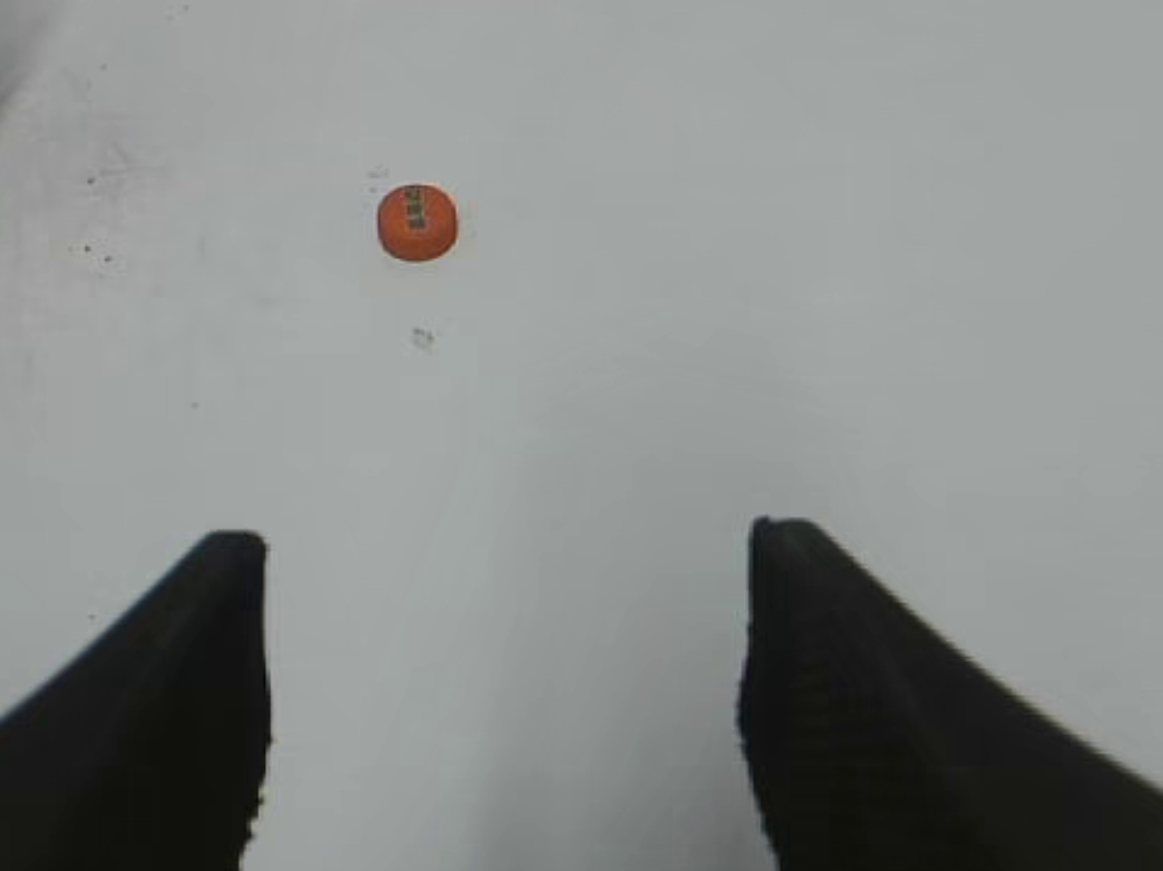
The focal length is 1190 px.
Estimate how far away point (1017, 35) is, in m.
0.52
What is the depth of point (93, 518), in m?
0.38
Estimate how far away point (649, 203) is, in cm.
45.8
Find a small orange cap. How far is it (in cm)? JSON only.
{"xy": [415, 220], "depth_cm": 43.6}
